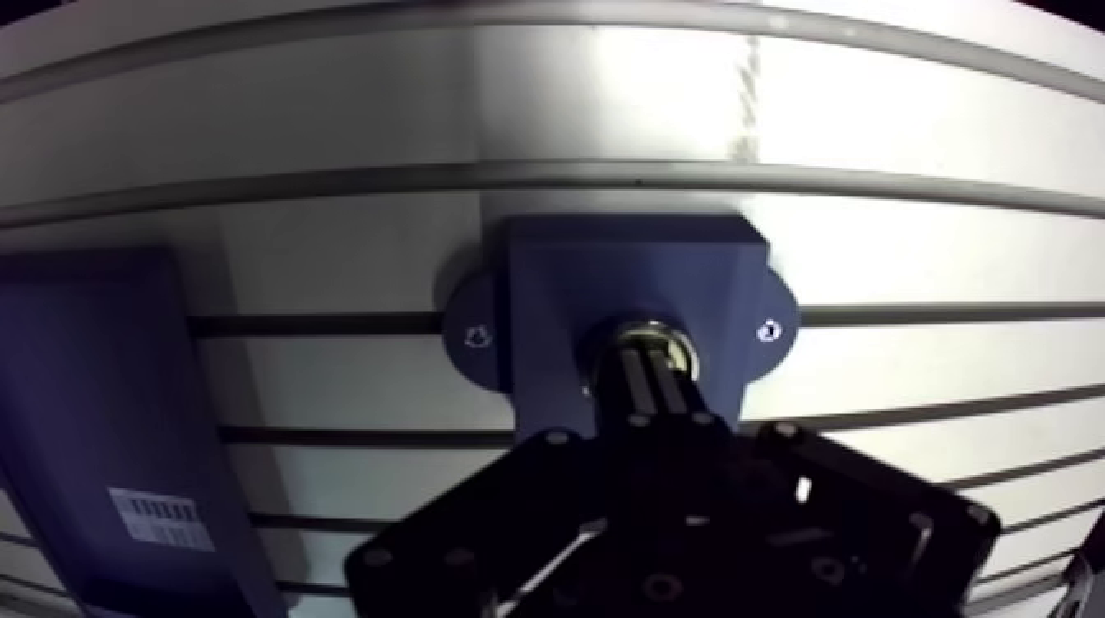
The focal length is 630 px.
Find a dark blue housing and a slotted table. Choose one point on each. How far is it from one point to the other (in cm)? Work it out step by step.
Dark blue housing: pixel (551, 304), depth ≈ 17.9 cm
Slotted table: pixel (921, 247), depth ≈ 19.6 cm
Offset in the image plane ≈ 13.8 cm
Depth offset = 19.6 - 17.9 = 1.7 cm
Straight-line distance = sqrt(offset in the image plane^2 + depth offset^2) = sqrt(13.8^2 + 1.7^2) = 13.9 cm
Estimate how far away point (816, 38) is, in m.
0.17
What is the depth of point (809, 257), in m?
0.20
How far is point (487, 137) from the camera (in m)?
0.18
